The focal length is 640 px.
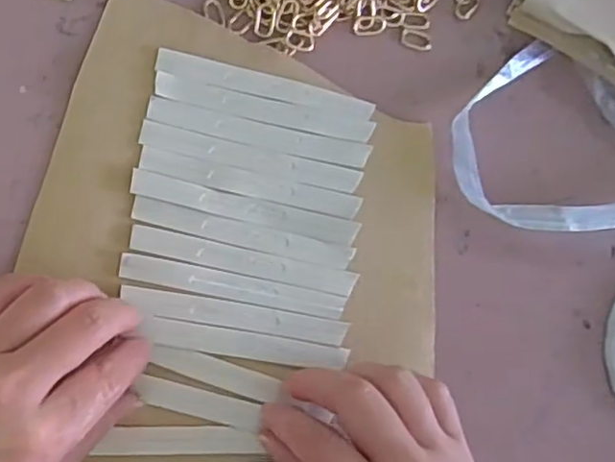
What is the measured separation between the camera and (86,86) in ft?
1.019

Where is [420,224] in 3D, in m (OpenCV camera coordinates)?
(0.056, -0.004, 0.358)

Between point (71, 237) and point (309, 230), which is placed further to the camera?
point (309, 230)

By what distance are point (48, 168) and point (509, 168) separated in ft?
0.806

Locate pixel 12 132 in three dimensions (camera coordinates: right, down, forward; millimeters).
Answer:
(-148, -50, 301)

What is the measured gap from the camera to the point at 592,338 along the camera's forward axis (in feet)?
1.264

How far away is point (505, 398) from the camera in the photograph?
0.370 meters

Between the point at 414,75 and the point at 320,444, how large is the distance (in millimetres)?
201

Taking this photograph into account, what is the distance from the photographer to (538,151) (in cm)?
38.5

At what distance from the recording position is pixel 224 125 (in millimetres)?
329

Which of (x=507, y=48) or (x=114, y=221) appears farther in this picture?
(x=507, y=48)

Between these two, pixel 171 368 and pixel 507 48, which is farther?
pixel 507 48

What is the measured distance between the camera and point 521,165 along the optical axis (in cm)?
38.1

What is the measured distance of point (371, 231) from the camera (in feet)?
1.143

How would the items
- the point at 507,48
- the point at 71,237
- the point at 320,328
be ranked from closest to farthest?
the point at 71,237 → the point at 320,328 → the point at 507,48

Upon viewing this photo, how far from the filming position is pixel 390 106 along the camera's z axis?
1.182ft

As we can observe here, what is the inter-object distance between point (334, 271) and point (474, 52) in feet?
0.479

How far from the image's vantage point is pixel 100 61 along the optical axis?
0.314 m

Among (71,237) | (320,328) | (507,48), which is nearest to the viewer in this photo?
(71,237)

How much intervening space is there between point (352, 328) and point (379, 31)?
16.1cm

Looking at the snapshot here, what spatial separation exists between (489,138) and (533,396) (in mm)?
139

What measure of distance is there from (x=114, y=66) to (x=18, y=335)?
0.147m

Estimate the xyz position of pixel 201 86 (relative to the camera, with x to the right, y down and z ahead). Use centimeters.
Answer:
(-5.6, -7.5, 32.6)
